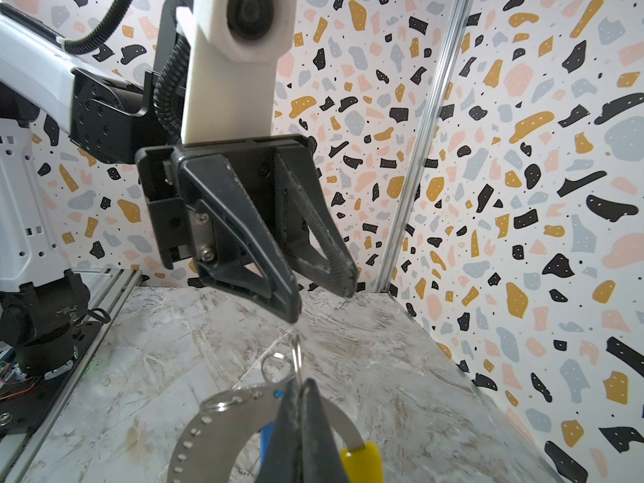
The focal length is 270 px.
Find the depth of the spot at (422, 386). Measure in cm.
I'd estimate 55.3 cm.
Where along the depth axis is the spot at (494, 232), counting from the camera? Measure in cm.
The spot at (494, 232) sits about 60.7 cm away.
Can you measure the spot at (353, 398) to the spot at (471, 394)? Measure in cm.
Looks like 25.4 cm.
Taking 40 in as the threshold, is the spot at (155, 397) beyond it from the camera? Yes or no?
no
